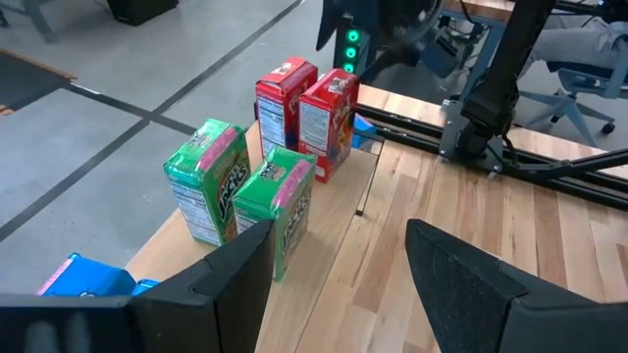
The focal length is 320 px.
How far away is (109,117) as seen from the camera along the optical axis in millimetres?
2026

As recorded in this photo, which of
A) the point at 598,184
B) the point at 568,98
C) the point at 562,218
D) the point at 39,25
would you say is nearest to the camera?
the point at 562,218

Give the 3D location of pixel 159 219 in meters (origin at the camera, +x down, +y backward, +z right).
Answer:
(0.192, -1.526, -0.755)

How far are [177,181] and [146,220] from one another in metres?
1.439

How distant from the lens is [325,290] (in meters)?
0.476

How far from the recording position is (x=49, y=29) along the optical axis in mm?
2680

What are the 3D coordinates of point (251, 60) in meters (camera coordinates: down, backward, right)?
(-0.977, -2.599, -0.527)

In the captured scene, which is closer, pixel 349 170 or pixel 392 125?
pixel 349 170

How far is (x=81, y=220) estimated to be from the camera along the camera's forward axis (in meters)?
1.505

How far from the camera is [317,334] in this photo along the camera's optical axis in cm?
43.3

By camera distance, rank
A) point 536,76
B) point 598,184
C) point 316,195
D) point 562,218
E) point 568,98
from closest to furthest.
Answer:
point 316,195, point 562,218, point 598,184, point 568,98, point 536,76

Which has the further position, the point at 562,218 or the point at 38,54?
the point at 38,54

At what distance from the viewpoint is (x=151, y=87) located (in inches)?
89.06

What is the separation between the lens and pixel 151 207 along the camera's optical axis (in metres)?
1.574

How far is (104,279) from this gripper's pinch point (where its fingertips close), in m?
0.172

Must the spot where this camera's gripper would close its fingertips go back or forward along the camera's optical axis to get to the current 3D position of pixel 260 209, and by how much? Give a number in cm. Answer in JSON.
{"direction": "forward", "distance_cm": 13.4}

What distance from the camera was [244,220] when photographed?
0.854ft

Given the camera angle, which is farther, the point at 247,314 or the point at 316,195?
the point at 316,195

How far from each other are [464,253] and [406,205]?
532 millimetres

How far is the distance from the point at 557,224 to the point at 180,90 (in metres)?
2.317

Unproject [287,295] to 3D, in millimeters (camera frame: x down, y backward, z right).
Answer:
(117, -319, -28)

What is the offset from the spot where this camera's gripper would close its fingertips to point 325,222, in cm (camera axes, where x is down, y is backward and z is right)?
(3.2, -27.1, 0.1)

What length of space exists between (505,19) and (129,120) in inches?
84.07

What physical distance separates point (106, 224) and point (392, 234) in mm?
1479

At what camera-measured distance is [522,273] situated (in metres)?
0.068

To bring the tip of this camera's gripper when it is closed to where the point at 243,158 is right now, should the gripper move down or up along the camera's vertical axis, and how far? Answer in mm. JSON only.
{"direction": "up", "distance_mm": 40}

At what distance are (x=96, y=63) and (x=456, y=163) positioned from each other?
9.186 feet
